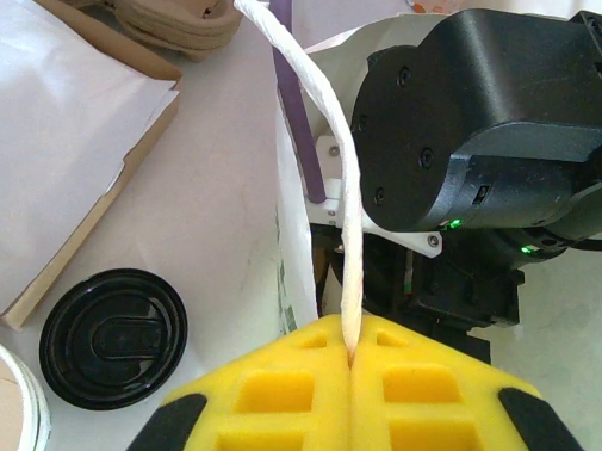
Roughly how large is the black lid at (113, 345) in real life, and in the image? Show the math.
Actual span ≈ 8.8 cm
Endpoints: (113, 270), (113, 408)
Span in the image = 408 - 270 = 138 px
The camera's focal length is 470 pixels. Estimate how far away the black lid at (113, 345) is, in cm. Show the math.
Distance = focal length · actual span / span in the image = 470 · 8.8 / 138 = 30.0 cm
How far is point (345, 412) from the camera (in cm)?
5.9
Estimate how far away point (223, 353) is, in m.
0.350
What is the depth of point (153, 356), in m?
0.321
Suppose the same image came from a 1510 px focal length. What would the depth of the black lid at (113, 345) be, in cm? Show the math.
Distance = focal length · actual span / span in the image = 1510 · 8.8 / 138 = 96.3 cm
